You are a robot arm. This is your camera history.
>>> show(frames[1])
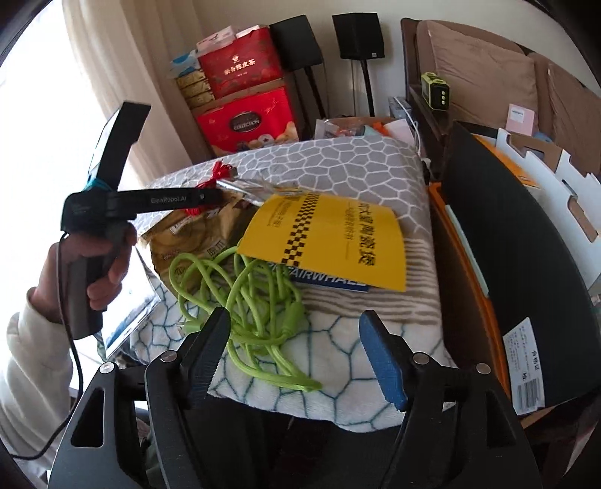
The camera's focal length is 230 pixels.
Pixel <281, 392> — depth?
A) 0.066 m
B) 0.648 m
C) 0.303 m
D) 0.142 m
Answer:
D
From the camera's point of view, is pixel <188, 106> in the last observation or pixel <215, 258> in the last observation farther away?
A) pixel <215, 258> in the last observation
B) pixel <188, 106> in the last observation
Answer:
B
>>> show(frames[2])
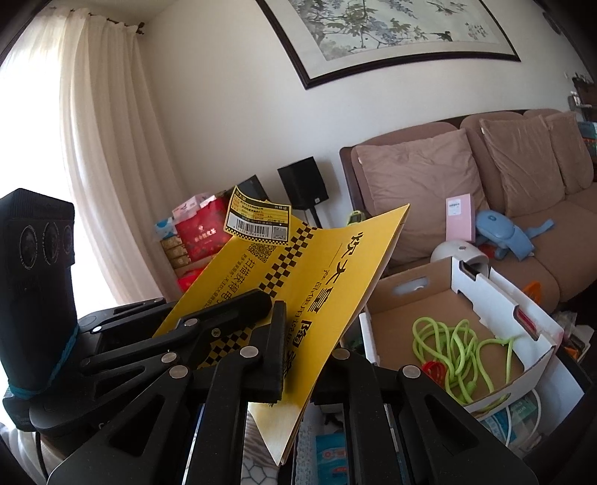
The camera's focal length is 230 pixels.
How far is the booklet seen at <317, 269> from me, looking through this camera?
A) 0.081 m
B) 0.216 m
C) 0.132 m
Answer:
C
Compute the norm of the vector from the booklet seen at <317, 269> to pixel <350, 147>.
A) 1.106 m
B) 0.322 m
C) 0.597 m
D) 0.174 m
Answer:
A
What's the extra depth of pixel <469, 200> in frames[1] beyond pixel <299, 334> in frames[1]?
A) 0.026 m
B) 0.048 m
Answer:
B
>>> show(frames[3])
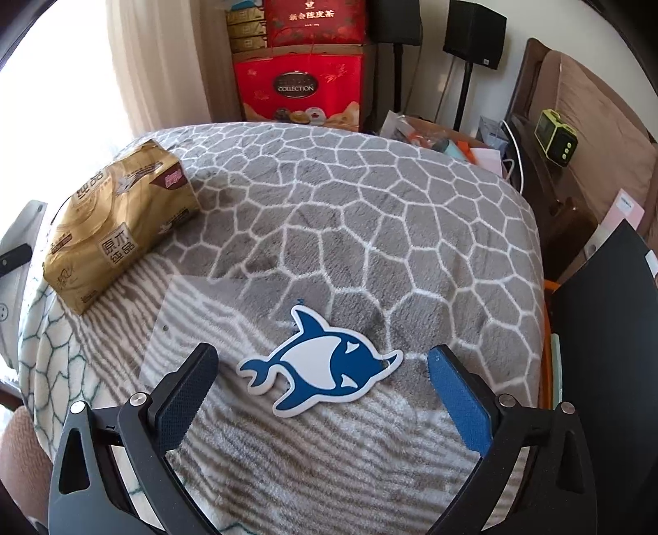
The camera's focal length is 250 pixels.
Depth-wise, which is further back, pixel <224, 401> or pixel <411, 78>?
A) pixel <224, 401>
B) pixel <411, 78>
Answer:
B
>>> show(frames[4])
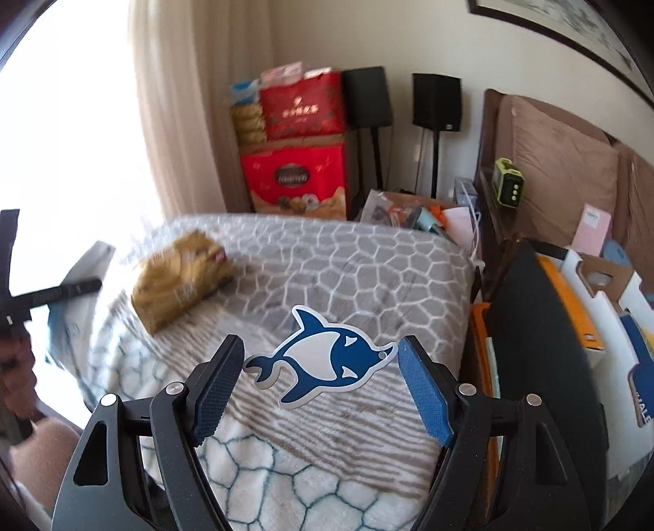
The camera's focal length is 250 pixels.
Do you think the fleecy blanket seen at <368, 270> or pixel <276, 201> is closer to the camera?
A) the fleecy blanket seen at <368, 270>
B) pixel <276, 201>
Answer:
A
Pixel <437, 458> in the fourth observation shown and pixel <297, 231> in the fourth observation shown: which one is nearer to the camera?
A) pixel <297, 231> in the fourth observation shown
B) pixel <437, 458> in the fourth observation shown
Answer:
B
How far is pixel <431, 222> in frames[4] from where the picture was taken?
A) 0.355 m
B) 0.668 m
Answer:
B
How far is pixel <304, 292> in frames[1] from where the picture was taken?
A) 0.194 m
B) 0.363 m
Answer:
A
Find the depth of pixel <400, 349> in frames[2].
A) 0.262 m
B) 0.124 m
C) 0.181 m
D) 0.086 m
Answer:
A
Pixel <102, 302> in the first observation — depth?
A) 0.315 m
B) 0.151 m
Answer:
B
